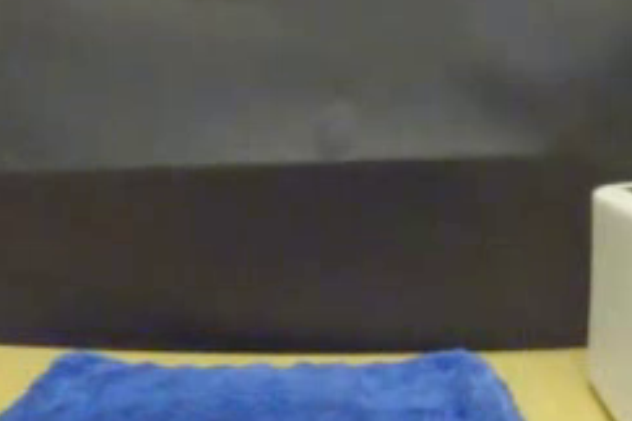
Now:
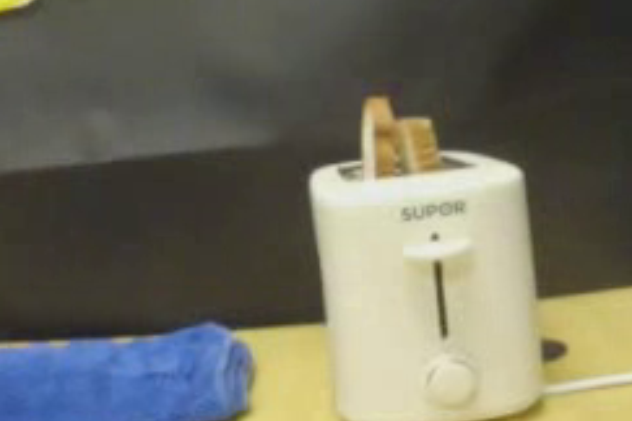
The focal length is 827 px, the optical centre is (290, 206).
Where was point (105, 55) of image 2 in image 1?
[346, 43]
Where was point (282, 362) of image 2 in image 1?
[539, 395]
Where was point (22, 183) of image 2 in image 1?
[240, 177]
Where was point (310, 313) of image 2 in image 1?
[563, 339]
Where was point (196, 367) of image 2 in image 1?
[468, 404]
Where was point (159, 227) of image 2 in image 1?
[400, 237]
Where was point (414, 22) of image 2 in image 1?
out of view
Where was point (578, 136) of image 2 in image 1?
out of view
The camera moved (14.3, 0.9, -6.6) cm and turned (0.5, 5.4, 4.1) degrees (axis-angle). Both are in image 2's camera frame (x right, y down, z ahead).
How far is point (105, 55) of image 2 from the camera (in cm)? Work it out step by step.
Match in image 1: (346, 43)
Lens distortion: too large to triangulate
Depth ≈ 72.1 cm
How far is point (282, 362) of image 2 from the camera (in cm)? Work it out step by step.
Match in image 1: (539, 395)
Lens distortion: too large to triangulate
Depth ≈ 63.2 cm
